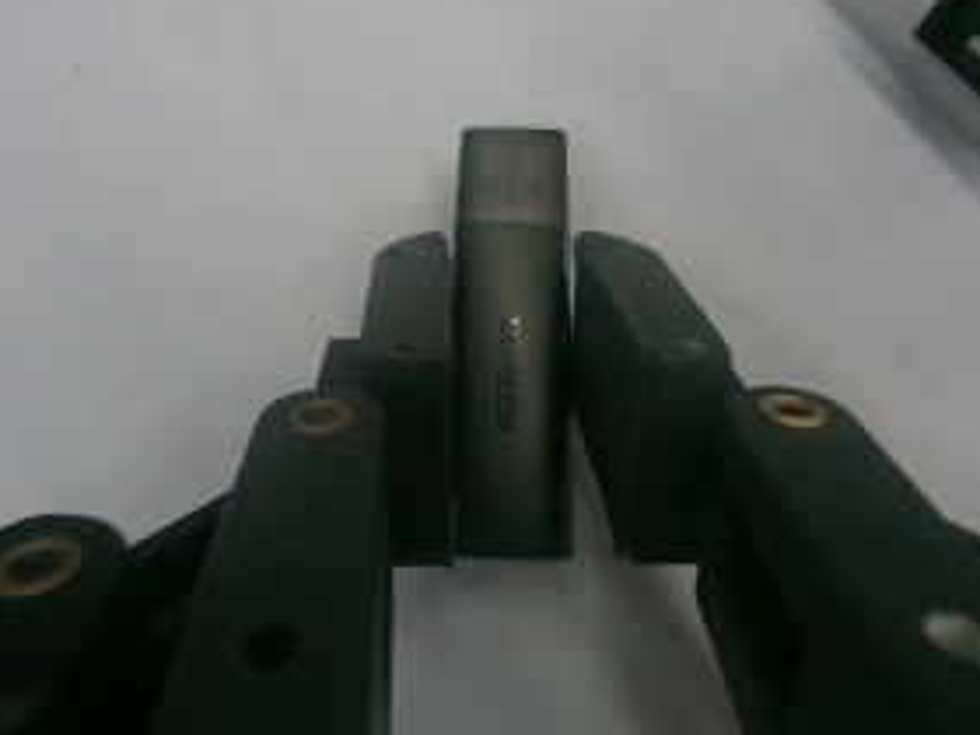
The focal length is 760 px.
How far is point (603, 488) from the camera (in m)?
0.088
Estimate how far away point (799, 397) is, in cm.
7.6
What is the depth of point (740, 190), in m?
0.122
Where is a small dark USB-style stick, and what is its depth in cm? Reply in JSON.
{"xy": [512, 323], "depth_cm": 9.8}
